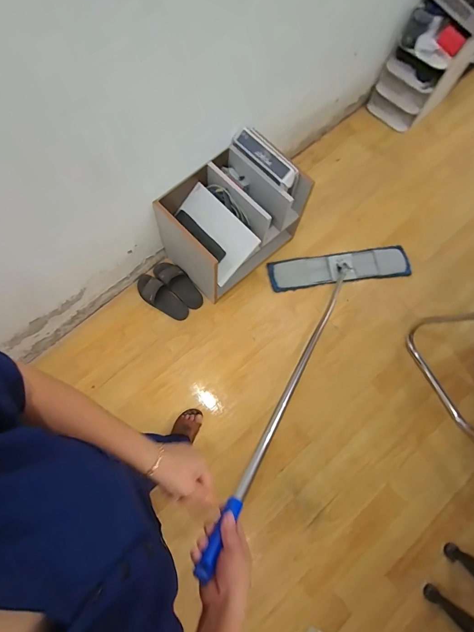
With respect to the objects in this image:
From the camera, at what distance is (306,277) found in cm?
150.0

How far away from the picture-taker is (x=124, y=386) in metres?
1.264

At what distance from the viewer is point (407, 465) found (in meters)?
1.256

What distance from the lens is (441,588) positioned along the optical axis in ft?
3.648

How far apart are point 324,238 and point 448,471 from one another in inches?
42.46

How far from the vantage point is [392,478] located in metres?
1.227

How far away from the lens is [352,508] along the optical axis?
3.817 feet

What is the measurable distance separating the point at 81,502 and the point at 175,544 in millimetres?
1079

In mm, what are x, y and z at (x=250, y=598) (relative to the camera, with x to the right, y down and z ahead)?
(44, 977, 1069)

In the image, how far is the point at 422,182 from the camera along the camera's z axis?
1752 mm

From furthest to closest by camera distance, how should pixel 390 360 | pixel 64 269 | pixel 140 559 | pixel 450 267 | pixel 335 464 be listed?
pixel 450 267
pixel 390 360
pixel 335 464
pixel 64 269
pixel 140 559

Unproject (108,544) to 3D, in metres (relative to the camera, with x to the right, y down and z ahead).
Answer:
(-0.102, 0.181, 0.242)

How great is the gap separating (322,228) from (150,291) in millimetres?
849

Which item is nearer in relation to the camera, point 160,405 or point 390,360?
point 160,405

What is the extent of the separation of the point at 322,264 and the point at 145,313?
797mm

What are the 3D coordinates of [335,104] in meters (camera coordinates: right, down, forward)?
(0.449, -0.970, 1.701)

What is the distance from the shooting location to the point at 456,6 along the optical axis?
1477mm

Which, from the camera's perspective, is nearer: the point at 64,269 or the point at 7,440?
the point at 7,440

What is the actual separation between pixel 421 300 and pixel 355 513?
0.910 m

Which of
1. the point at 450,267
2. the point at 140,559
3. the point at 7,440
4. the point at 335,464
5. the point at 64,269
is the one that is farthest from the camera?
the point at 450,267

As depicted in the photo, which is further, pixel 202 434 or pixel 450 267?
pixel 450 267

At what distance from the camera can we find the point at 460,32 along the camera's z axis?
60.29 inches

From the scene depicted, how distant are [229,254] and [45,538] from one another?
114.3cm
